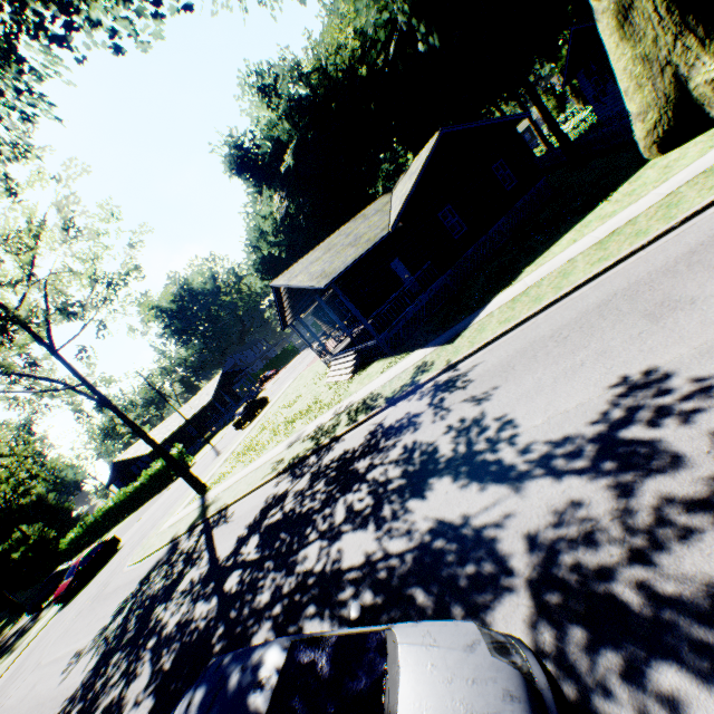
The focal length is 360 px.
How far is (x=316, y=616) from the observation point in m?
6.01

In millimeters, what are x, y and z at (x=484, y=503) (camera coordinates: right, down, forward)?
(1933, 2220, 5402)

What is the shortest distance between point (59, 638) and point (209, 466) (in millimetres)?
13551

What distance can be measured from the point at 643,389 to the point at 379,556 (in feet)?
15.8

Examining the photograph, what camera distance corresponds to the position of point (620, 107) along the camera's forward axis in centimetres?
2283

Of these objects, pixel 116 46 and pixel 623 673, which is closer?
pixel 623 673

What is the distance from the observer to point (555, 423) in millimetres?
5734

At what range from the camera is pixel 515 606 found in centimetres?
391

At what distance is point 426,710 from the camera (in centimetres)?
267

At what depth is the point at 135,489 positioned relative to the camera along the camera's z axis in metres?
44.7

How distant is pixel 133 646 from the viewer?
10.4 m

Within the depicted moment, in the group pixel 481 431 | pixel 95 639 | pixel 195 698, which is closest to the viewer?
pixel 195 698

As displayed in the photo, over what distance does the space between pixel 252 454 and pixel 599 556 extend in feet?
65.2

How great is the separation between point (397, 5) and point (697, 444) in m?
22.6

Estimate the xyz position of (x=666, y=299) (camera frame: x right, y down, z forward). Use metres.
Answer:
(5.44, -1.01, 6.27)

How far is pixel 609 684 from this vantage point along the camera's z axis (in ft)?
9.57

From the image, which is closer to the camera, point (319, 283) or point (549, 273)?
point (549, 273)

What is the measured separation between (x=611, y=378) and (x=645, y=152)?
41.5ft

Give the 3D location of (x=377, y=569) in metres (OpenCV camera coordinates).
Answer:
(0.34, 3.50, 5.88)

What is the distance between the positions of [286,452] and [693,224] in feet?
48.8

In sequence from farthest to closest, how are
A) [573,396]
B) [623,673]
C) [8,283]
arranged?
[8,283]
[573,396]
[623,673]

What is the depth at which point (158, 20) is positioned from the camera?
1403 cm

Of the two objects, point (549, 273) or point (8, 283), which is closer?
point (549, 273)
